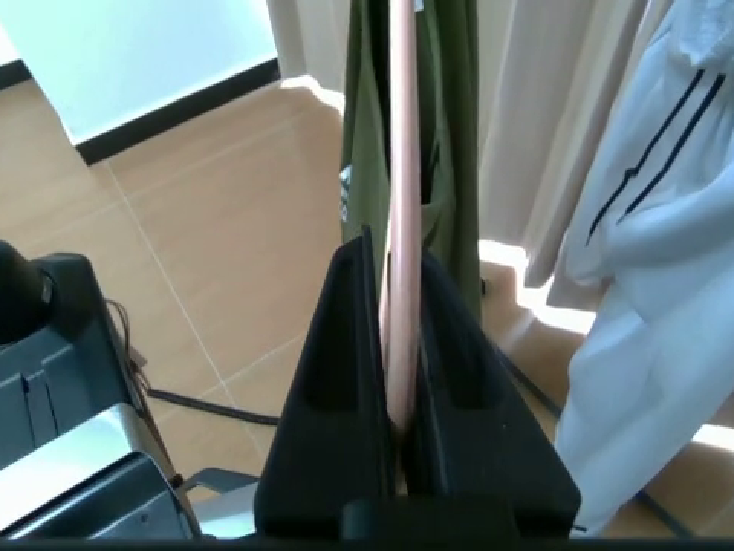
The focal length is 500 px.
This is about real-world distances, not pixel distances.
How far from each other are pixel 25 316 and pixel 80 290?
5.8 centimetres

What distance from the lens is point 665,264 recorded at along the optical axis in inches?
15.34

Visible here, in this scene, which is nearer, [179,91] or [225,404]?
[225,404]

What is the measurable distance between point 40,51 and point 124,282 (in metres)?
0.777

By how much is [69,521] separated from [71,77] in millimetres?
1650

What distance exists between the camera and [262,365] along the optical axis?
3.969 ft

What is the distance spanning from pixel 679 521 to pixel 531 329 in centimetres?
44.2

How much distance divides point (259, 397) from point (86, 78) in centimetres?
124.7

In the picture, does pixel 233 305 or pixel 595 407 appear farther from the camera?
pixel 233 305

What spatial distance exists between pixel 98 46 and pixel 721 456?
196.4cm

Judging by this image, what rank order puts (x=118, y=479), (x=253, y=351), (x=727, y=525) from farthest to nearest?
(x=253, y=351) → (x=727, y=525) → (x=118, y=479)

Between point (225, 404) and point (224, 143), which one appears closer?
point (225, 404)

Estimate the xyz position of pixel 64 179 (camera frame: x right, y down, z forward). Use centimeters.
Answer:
(-108.5, -34.3, 174.3)

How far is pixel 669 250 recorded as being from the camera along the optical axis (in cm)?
37.7

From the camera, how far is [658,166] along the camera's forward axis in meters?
0.422

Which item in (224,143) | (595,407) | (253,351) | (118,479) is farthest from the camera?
(224,143)

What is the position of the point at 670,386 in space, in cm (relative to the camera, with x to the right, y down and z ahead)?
(23.4, 8.6, 39.1)

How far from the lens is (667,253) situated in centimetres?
38.1

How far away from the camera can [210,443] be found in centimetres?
111.4

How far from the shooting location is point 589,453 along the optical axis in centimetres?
54.7

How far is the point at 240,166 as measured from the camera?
65.09 inches

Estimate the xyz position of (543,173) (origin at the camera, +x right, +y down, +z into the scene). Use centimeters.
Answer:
(36.8, -21.1, 105.4)

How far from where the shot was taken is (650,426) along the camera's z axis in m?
0.428
